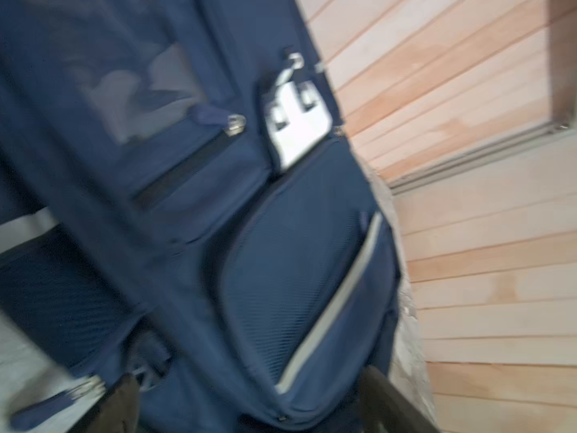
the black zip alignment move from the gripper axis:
left: 0.036 meters, up: 0.043 meters
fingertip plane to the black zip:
0.106 meters
